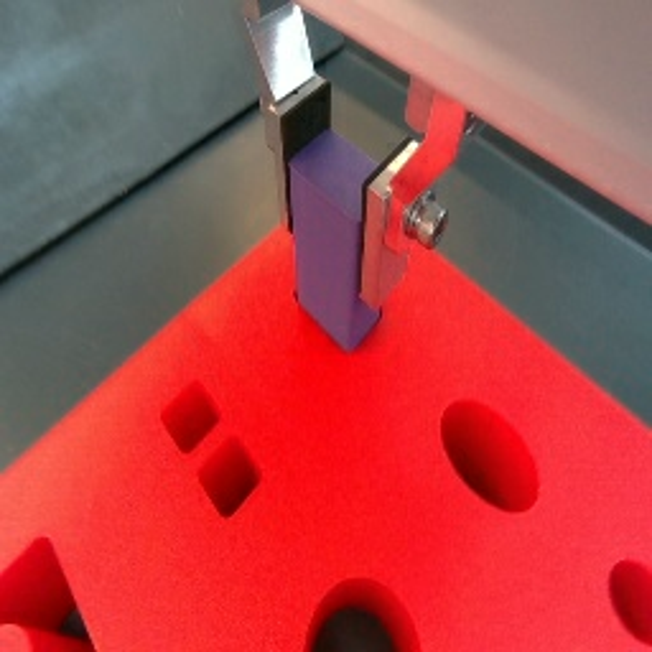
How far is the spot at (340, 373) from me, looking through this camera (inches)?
6.3 in.

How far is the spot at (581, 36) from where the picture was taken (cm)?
5.5 cm.

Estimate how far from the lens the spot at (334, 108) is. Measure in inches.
12.7 in.

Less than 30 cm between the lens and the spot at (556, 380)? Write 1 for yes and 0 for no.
1

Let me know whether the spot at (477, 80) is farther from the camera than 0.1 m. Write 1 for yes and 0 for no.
0

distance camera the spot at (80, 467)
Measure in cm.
14.5 cm.

